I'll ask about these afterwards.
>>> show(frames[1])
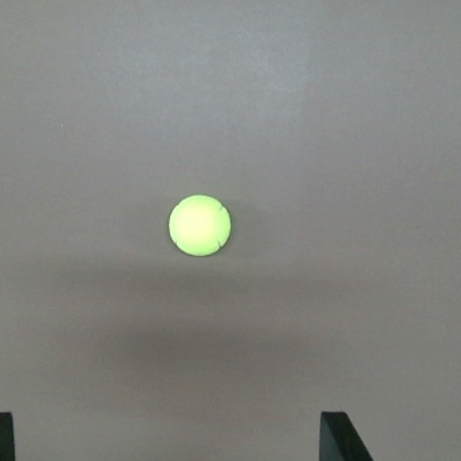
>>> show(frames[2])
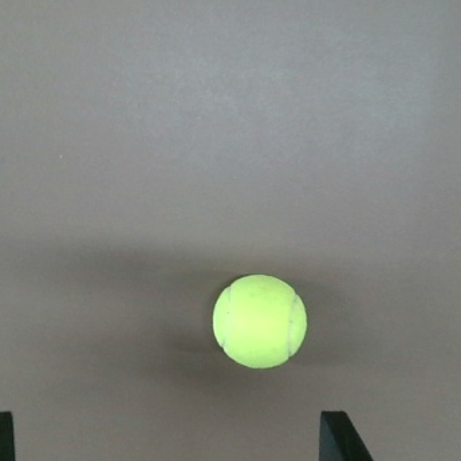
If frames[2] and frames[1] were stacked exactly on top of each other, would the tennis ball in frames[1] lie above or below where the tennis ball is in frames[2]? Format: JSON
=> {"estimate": "above"}
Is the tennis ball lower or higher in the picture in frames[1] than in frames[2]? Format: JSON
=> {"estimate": "higher"}
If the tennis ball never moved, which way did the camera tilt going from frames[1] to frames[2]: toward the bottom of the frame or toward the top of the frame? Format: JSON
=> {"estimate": "toward the top of the frame"}
